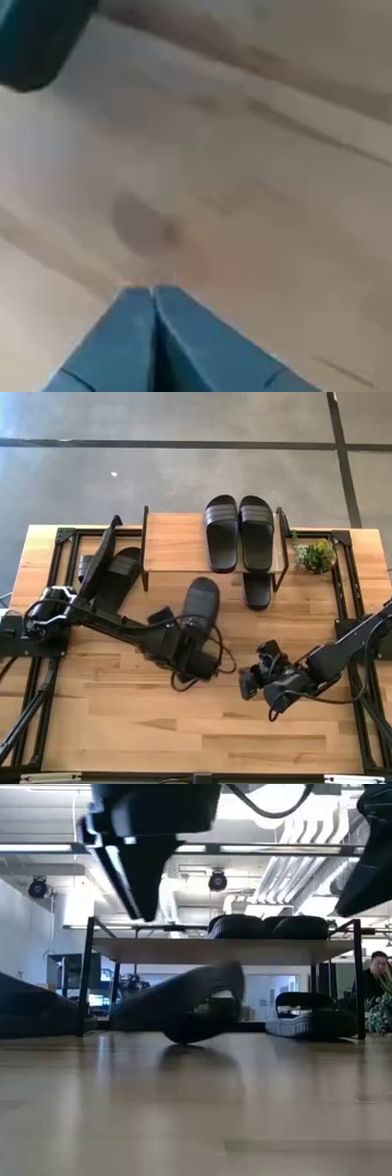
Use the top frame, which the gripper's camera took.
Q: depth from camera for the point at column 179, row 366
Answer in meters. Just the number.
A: 0.081
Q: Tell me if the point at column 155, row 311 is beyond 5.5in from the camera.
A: no
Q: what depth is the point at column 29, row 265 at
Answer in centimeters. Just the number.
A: 25.6
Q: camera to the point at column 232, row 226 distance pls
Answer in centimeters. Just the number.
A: 22.6
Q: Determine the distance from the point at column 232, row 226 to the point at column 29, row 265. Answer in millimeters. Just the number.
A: 85
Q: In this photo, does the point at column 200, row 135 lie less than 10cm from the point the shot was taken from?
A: no
